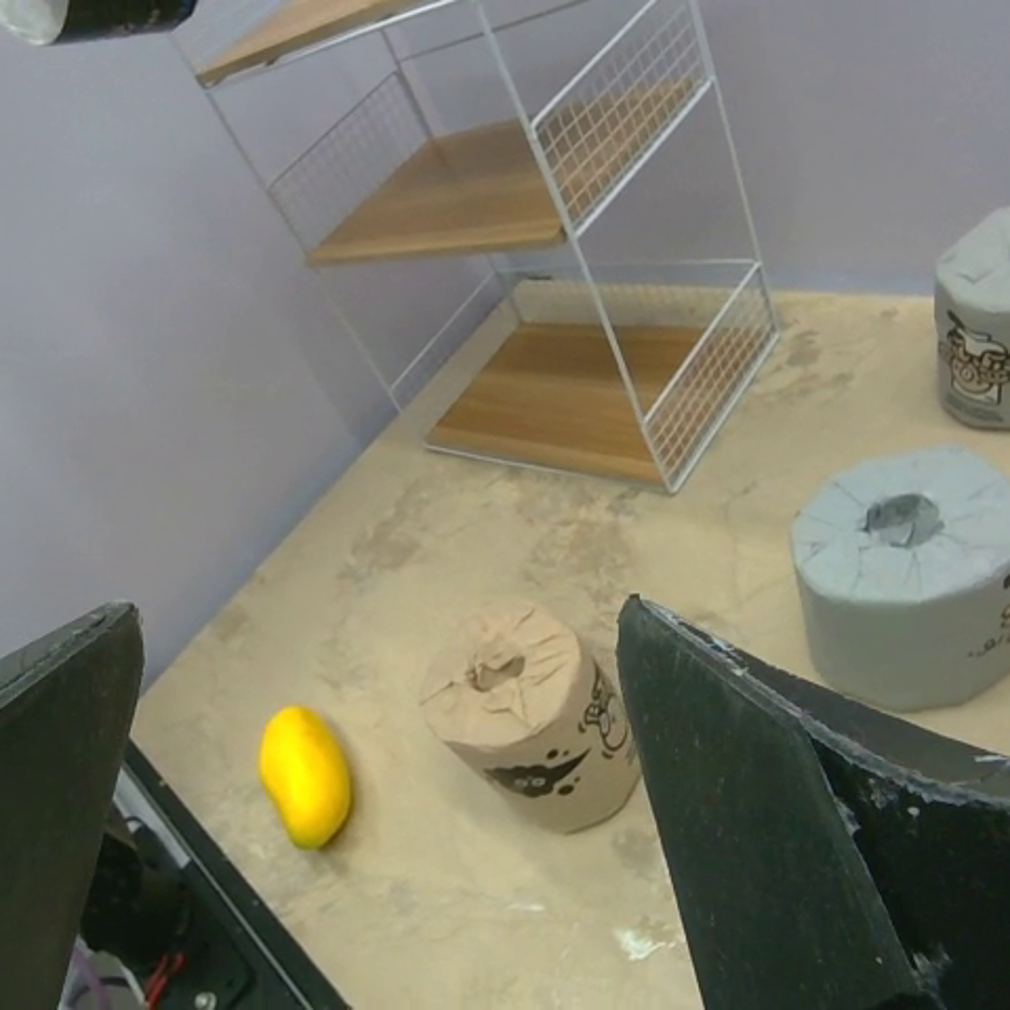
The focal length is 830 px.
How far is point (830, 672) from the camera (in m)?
0.493
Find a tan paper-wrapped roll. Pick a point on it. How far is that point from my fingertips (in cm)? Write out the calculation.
Where the fingertips would meet: at (375, 617), depth: about 14.9 cm
Tan paper-wrapped roll: at (522, 703), depth: about 47.4 cm
Ahead = object depth - fingertip depth = 47.4 - 14.9 = 32.5 cm
Right of the fingertips: about 8.1 cm
Down from the fingertips: about 8.8 cm
Straight-line distance = sqrt(ahead^2 + right^2 + down^2) = sqrt(32.5^2 + 8.1^2 + 8.8^2) = 34.6 cm
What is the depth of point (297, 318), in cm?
89.9
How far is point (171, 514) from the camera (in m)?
0.865
